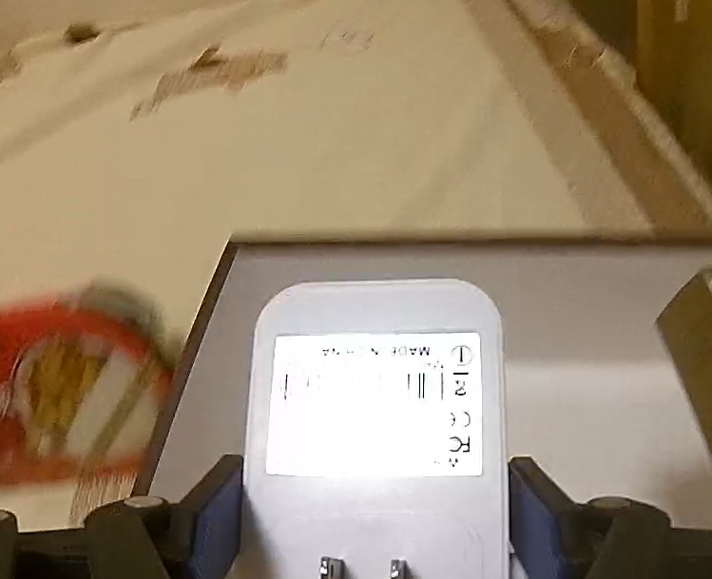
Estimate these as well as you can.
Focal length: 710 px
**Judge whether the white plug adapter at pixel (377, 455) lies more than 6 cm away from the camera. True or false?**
True

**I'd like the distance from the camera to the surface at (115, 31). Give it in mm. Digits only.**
984

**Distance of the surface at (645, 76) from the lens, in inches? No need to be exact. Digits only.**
26

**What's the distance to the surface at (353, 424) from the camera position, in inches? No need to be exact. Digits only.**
6

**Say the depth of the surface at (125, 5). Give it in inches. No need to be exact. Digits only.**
39

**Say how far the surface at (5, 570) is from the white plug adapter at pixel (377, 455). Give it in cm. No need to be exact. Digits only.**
8

